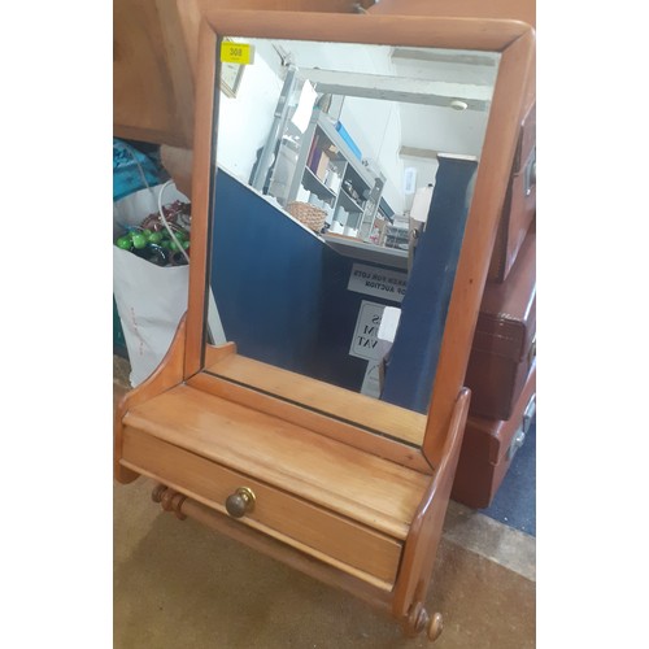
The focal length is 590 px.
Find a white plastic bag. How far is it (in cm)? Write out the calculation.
Pixel: (147, 287)
Endpoints: (144, 188), (149, 373)
Span in the image = sqrt((149 - 144)^2 + (373 - 188)^2) = 185 px
Actual span: about 28.7 cm
Depth = focal length * actual span / span in the image = 590 * 28.7 / 185 = 91.5 cm
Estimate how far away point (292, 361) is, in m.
0.74
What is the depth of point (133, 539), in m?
0.80
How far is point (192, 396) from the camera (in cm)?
66.8
